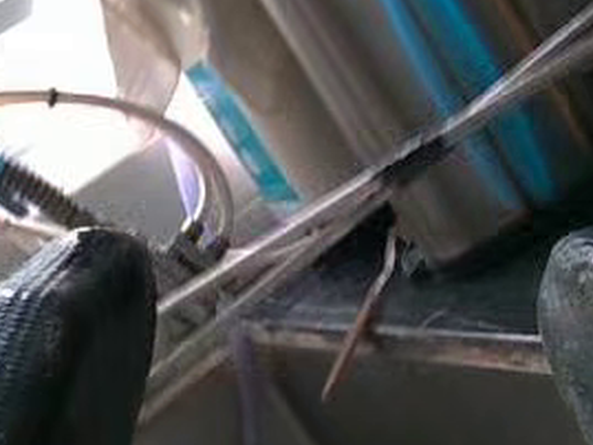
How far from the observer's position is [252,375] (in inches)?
22.07

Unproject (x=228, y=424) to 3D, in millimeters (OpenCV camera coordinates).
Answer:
(-44, 127, 561)

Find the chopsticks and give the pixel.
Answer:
[532,58]

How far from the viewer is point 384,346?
0.42 meters

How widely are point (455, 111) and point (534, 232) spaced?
2.62 inches

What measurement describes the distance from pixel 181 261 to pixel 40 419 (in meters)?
0.38

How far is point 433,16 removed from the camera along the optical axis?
0.40 metres

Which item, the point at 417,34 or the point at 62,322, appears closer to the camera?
the point at 62,322

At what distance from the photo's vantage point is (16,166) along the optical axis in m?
0.42

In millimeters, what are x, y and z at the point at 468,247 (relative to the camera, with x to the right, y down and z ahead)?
(80, 12, 414)

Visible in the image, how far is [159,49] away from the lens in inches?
22.15

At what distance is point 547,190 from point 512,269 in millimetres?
44

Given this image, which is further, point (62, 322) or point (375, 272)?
point (375, 272)

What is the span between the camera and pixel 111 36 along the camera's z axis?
1.832 feet

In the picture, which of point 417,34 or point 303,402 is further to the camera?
point 303,402

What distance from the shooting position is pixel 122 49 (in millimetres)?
570

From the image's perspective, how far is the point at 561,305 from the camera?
9.8cm
